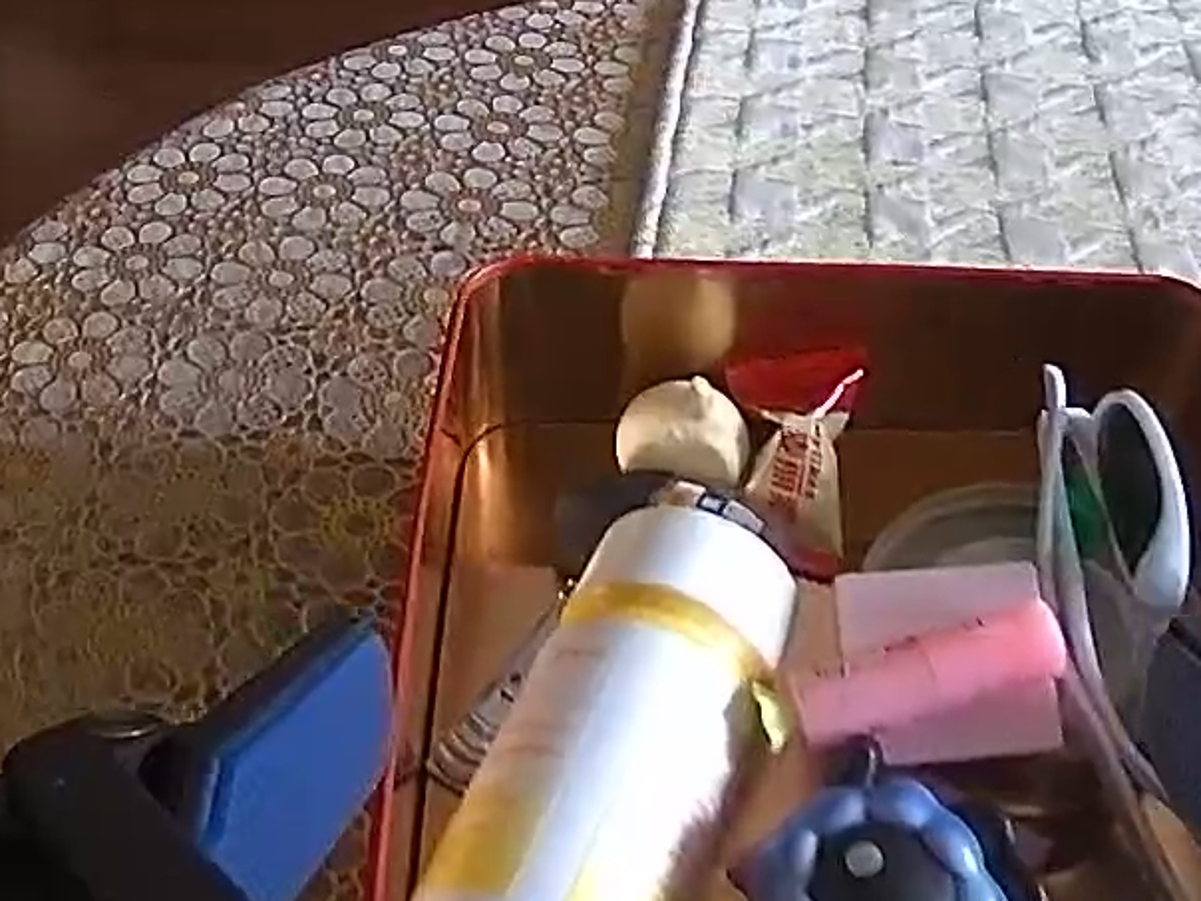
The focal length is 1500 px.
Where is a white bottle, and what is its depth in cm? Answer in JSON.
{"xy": [571, 850], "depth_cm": 23.3}
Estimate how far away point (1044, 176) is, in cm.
49.6
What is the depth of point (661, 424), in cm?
34.5
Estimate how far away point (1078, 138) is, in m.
0.516
